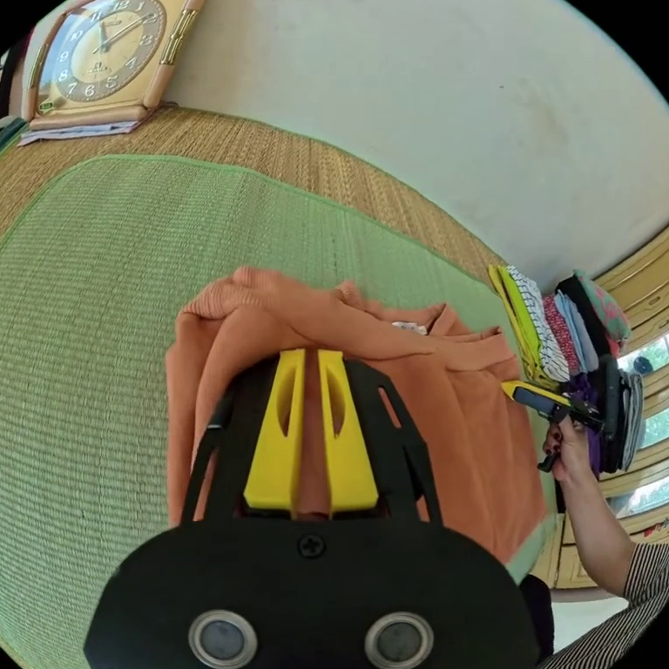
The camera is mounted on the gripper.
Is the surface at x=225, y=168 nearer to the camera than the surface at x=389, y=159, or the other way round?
surface at x=225, y=168
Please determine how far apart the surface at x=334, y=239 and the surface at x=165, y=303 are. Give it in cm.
24.8
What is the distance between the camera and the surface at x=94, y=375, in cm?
14.0
